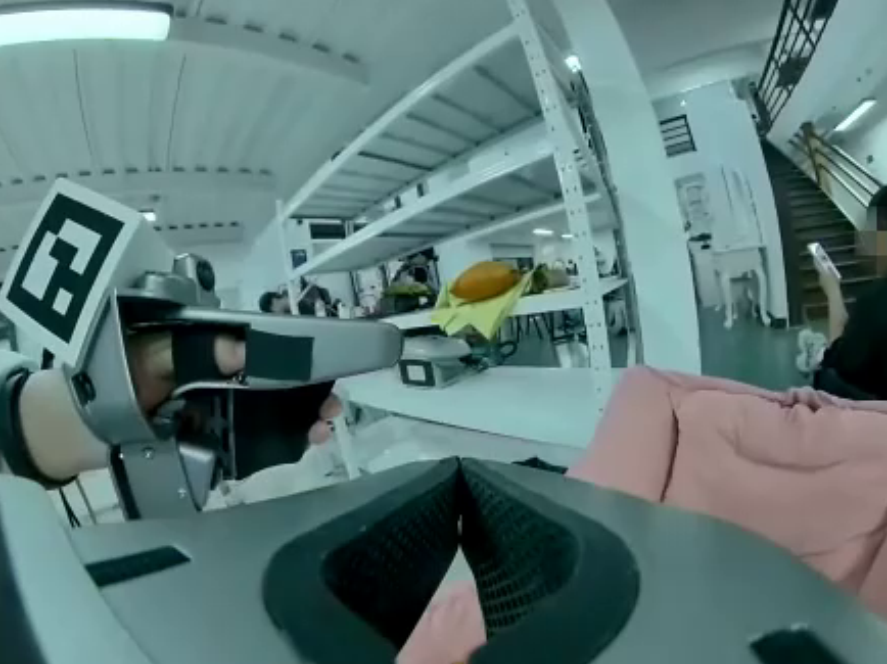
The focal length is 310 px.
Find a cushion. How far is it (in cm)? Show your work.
Pixel: (485, 280)
Opposite edges: (455, 295), (511, 267)
Span in pixels = sqrt((511 - 455)**2 + (295 - 267)**2) = 63 px
Actual span ~ 19.5 cm
Distance from the camera = focal length * actual span / span in pixels = 310 * 19.5 / 63 = 96.0 cm
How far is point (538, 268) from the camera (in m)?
0.902
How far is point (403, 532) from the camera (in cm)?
6.9
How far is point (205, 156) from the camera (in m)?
2.211
